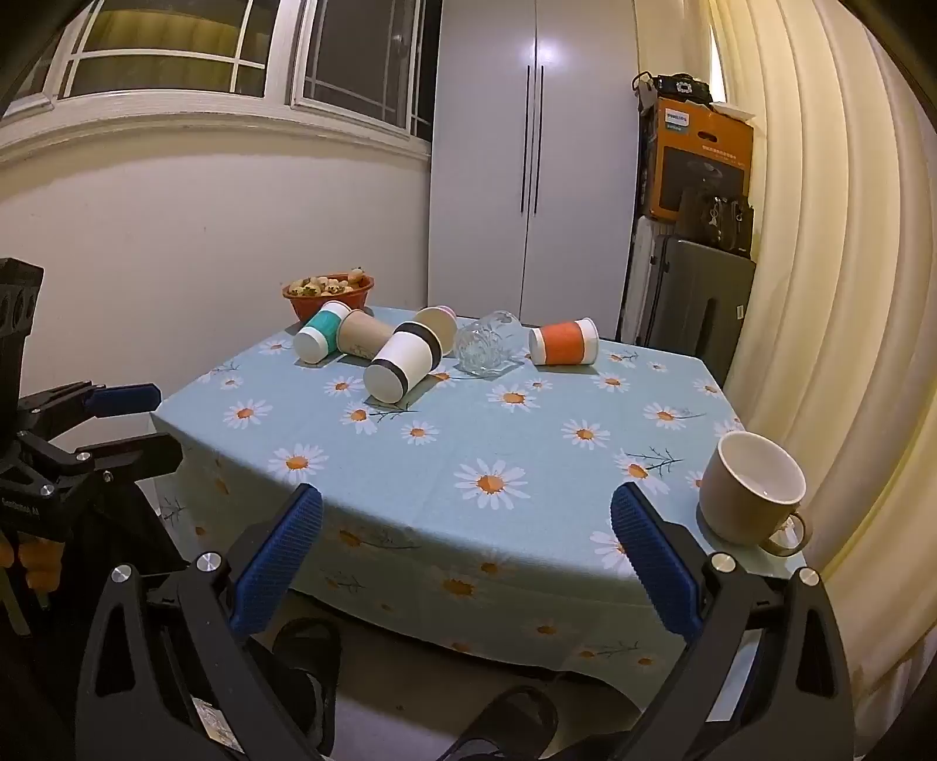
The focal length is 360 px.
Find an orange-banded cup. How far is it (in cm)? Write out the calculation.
Location: (564, 342)
Opposite edges: (563, 322), (564, 366)
Span in pixels = sqrt((564 - 563)**2 + (366 - 322)**2) = 44 px
True span ~ 6.4 cm
Distance from the camera = focal length * true span / span in pixels = 360 * 6.4 / 44 = 52.4 cm
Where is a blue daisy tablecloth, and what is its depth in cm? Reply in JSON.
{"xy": [527, 433], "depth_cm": 38.1}
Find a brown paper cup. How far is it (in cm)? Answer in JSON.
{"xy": [365, 341], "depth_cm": 49.4}
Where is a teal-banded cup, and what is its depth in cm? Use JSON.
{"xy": [318, 338], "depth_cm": 48.6}
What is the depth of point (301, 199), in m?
0.896
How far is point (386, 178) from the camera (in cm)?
130.1
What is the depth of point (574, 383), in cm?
49.0
